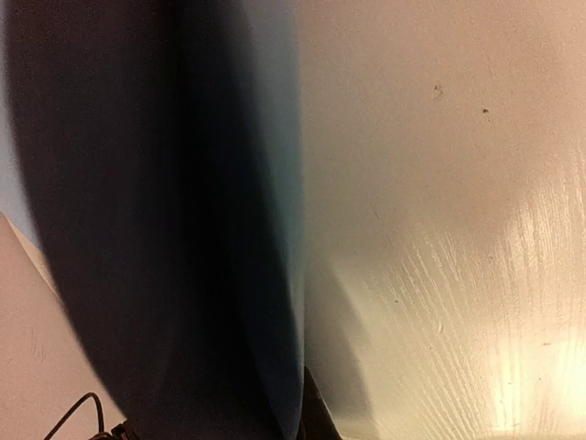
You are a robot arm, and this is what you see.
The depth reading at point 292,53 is 0.079 m.
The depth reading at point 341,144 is 0.089 m.
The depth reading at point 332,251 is 0.112 m.
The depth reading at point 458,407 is 0.125 m.
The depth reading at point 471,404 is 0.120 m.
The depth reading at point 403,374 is 0.130 m.
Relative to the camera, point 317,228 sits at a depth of 0.110 m.
